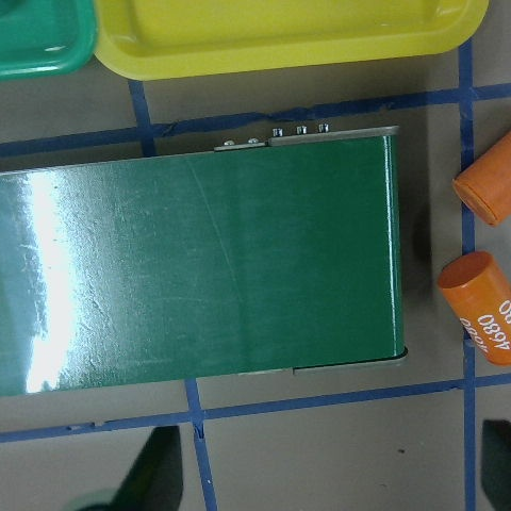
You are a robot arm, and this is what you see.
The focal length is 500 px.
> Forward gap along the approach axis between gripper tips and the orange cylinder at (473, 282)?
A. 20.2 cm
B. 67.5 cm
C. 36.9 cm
A
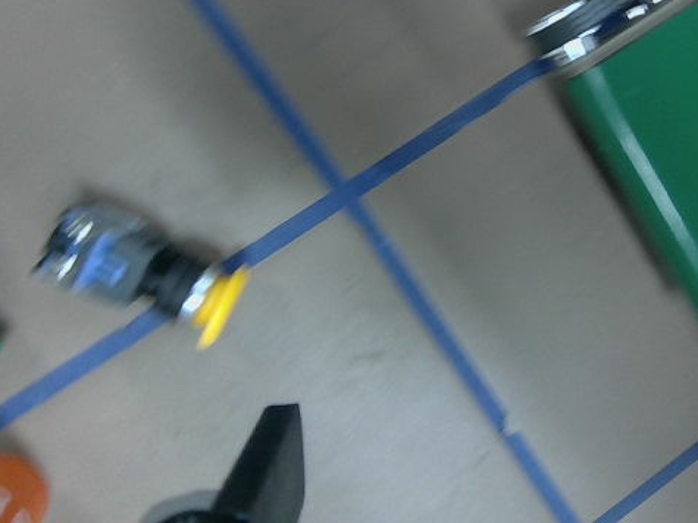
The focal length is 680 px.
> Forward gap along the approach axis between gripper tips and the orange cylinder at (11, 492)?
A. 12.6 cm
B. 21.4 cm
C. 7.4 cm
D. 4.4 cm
A
